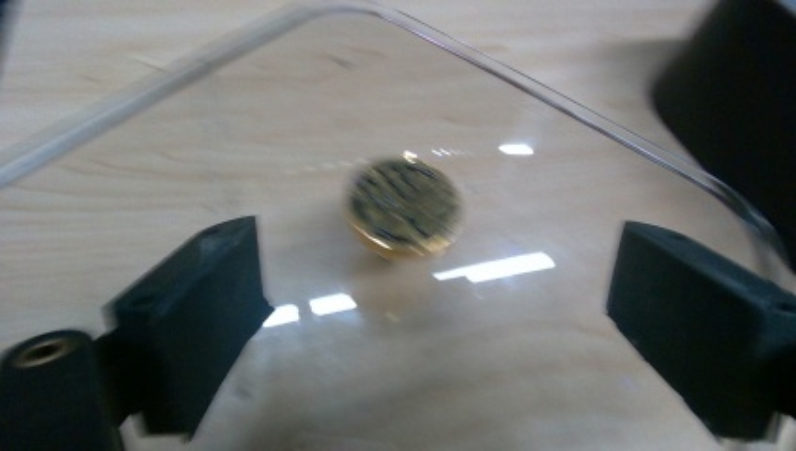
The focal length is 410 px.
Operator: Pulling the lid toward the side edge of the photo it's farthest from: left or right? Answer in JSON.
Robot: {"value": "left"}
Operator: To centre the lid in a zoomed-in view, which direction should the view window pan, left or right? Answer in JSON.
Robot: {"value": "right"}
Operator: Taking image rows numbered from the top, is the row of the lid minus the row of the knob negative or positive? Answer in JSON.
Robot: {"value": "positive"}
